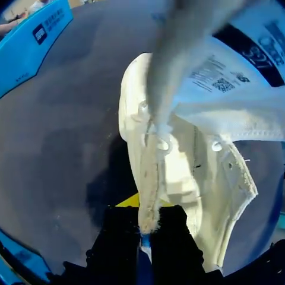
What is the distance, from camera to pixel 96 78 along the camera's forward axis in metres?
0.186

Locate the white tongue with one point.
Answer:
(253, 78)

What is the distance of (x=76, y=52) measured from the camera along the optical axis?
0.200 m

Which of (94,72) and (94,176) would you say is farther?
(94,72)

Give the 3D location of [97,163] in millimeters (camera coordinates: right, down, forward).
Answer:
(-60, 28, 160)

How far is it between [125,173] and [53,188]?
11.9 cm

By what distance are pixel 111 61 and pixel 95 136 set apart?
0.486ft

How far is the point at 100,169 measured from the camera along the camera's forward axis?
159mm

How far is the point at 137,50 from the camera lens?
8.06 inches

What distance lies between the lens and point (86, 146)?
0.536ft

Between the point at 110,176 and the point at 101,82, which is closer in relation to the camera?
the point at 110,176

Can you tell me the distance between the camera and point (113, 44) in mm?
207

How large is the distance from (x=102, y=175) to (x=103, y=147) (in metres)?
0.037

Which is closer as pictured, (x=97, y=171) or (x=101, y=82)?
(x=97, y=171)

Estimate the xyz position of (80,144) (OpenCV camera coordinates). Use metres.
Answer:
(-0.088, 0.003, 0.163)

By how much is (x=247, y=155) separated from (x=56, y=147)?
33.0cm

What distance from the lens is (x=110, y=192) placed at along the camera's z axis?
153mm

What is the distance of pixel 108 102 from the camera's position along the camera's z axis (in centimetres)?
17.8
